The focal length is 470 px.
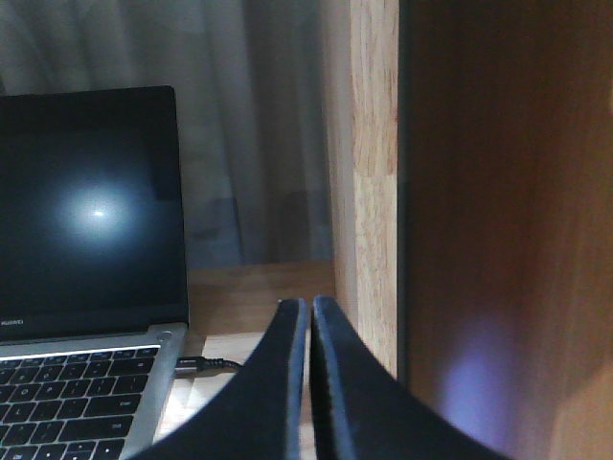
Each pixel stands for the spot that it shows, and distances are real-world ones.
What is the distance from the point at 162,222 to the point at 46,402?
0.174 m

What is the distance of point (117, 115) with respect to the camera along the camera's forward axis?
1.429ft

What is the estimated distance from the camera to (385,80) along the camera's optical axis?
20.5cm

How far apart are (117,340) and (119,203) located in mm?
125

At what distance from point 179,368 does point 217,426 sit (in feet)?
1.151

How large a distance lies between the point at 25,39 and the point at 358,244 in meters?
0.484

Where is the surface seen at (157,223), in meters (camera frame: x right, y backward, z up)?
(-0.142, -0.454, -0.009)

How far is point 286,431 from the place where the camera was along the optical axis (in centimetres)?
6.1

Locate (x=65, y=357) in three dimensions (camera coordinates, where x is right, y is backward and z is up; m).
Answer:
(-0.204, -0.404, -0.122)

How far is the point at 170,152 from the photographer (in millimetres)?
452

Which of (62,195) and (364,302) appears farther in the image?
(62,195)

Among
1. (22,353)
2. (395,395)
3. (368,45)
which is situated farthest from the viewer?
(22,353)

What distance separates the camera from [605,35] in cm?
25.7

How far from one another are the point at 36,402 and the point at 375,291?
0.919ft

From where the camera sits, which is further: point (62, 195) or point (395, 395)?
point (62, 195)

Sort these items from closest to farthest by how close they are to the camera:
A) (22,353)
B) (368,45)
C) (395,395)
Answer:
(395,395)
(368,45)
(22,353)

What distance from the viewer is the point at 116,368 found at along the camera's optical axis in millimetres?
383

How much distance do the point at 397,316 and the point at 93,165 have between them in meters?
0.324

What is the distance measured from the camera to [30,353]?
414mm

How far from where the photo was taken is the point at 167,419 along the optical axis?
34.6 centimetres

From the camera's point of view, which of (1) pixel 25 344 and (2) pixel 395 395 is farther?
(1) pixel 25 344

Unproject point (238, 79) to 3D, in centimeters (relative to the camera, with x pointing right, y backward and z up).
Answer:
(-7.7, -54.7, 15.6)

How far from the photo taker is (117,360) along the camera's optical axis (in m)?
0.393
